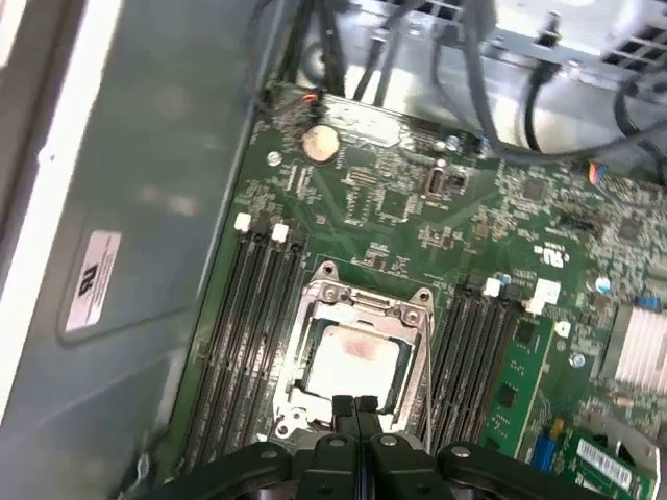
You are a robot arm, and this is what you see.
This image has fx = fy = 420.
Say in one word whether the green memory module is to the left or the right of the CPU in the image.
Right

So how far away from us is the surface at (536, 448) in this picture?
229 millimetres

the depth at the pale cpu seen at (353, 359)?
223 millimetres

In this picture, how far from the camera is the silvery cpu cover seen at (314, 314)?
225 millimetres

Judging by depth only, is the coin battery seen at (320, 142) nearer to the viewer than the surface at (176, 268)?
no

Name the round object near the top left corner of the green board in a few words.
a coin cell battery

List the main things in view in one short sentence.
A green circuit board with a CPU in its socket, memory slots, a coin battery, a ribbed heat sink, black cables and a black gripper are in view.

